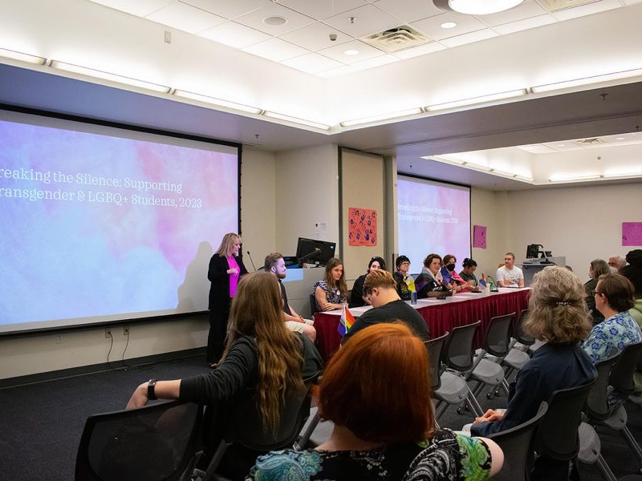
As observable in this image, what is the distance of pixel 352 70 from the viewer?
6614 mm

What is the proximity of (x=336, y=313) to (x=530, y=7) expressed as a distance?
343 cm

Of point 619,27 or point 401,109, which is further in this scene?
point 401,109

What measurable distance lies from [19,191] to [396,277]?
417 cm

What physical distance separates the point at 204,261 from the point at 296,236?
1480mm

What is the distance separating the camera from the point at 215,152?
6906 millimetres

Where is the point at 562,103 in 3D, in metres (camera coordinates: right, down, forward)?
(2.58, -1.47, 5.44)

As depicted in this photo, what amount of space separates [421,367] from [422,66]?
5575 mm

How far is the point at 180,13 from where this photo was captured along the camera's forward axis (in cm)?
491

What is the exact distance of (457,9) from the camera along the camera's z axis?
4101 mm

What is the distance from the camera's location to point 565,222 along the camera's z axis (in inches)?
482

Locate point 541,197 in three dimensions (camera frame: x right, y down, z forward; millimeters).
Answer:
(5509, -1073, 12730)

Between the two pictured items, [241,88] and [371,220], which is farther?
[371,220]

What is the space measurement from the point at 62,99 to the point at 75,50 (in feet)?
2.11

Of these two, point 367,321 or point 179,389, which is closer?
point 179,389

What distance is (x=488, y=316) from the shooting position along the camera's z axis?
6164 mm

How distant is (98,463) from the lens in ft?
5.43

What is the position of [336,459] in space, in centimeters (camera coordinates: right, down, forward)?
(3, 46, 108)

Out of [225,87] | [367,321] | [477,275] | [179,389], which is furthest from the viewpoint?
[477,275]

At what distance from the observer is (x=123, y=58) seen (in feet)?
16.1

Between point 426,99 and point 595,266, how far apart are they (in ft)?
8.75

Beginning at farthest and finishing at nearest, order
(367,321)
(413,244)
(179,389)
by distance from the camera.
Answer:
(413,244)
(367,321)
(179,389)

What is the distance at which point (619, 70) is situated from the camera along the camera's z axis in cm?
484
